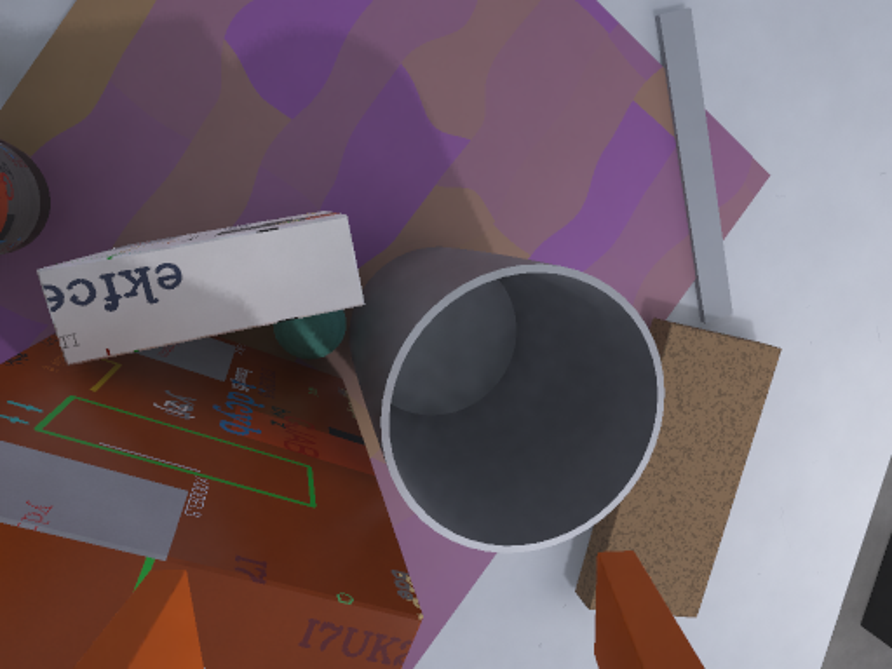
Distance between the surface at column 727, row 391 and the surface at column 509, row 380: 6.0 inches
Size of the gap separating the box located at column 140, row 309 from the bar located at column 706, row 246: 8.9 inches
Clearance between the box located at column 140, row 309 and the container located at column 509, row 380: 0.6 inches
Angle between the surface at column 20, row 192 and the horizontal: 90°
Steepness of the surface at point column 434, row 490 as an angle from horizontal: 89°
